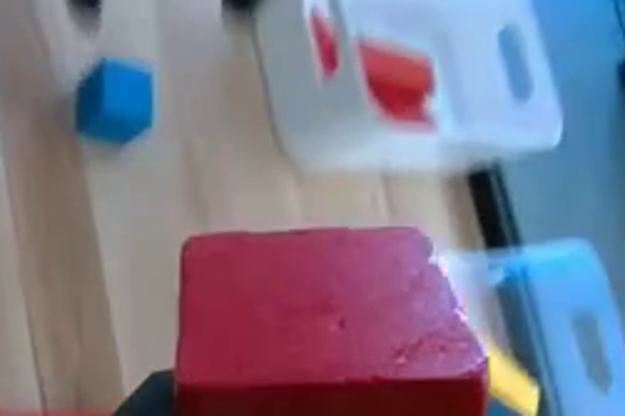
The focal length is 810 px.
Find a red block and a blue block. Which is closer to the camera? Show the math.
Red block: at (327, 352), depth ≈ 7.6 cm
Blue block: at (118, 88), depth ≈ 40.3 cm
Depths: 7.6 < 40.3
Closer to the camera: red block
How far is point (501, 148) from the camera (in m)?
0.523
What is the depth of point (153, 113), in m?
0.412
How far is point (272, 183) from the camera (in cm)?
49.1
